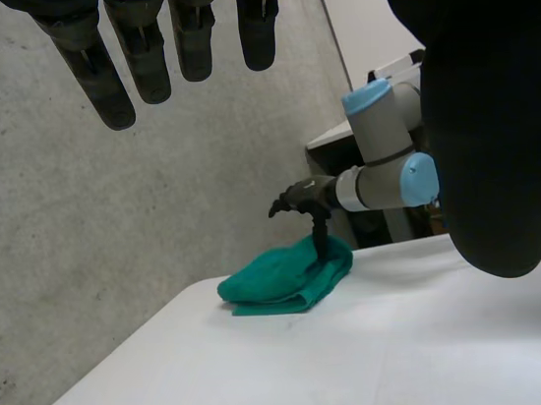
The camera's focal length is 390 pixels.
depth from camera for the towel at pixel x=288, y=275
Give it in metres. 0.583 metres
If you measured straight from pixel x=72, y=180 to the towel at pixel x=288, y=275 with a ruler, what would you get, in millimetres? 477 millimetres
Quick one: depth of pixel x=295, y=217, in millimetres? 1528 millimetres
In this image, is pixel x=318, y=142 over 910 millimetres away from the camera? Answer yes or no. yes
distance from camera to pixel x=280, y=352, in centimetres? 50.8 centimetres
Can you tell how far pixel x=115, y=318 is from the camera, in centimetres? 75.9 centimetres
